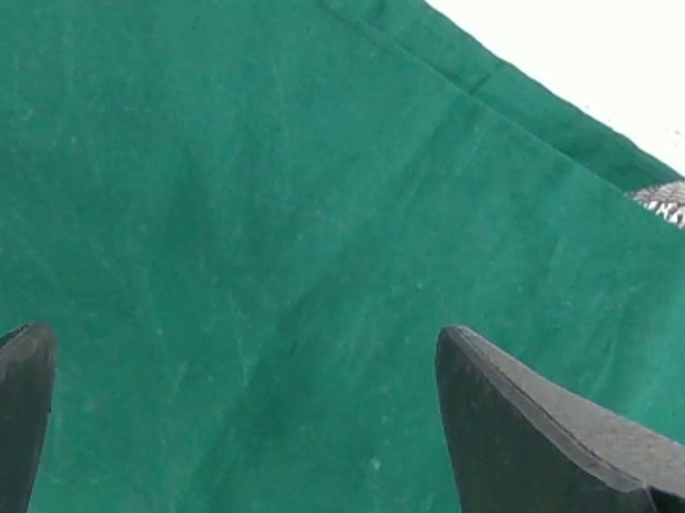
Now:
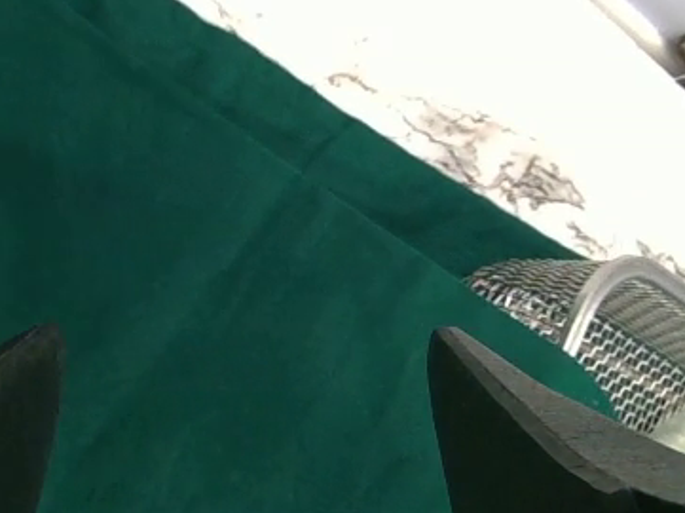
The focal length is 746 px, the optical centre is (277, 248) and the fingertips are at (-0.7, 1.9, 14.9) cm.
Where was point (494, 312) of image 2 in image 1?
[632, 204]
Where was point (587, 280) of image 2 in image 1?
out of view
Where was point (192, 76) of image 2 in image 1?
[376, 20]
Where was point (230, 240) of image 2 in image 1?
[406, 146]
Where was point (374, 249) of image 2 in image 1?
[526, 153]
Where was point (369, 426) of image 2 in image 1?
[522, 301]
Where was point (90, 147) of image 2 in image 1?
[300, 68]
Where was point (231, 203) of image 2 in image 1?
[407, 118]
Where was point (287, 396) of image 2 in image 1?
[453, 274]
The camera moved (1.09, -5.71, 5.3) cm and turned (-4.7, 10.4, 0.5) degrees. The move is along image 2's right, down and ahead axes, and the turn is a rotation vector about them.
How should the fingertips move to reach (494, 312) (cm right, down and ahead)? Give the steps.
Match in image 1: (632, 204)
Lens distortion: small
Corrected for the turn = (632, 204) rotated by (4.7, -10.4, -0.5) degrees = (479, 145)
Shift in y = 145 - 312 = -167 px
Pixels from centre = 145 - 248 = -103 px
Depth = (focal length * move down - pixels from centre * move ahead) / shift = (746 * (-5.71) - (-103) * 5.3) / (-167) = (-4259.66 - (-545.9)) / (-167) = -3713.76 / (-167) = 22.2 cm
Right of the camera = (x - centre x) * depth / focal length = (494 - 277) * 22.2 / 746 = 6.5 cm
Down from the camera = (y - centre y) * depth / focal length = (312 - 248) * 22.2 / 746 = 1.9 cm
Offset = (right, down, depth) - fingertips = (6.5, 1.9, 22.2) - (-0.7, 1.9, 14.9) = (7.2, 0.0, 7.3) cm
Would closing now pinch that exact spot? no
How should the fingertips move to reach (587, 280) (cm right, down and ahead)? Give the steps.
Match in image 1: out of view, so can't triangulate
Estimated depth: about 22.4 cm
Right of the camera = (x - centre x) * depth / focal length = (587 - 277) * 22.4 / 746 = 9.3 cm
Down from the camera = (y - centre y) * depth / focal length = (280 - 248) * 22.4 / 746 = 1.0 cm
Offset = (right, down, depth) - fingertips = (9.3, 1.0, 22.4) - (-0.7, 1.9, 14.9) = (10.0, -0.9, 7.5) cm
Would closing now pinch that exact spot? no
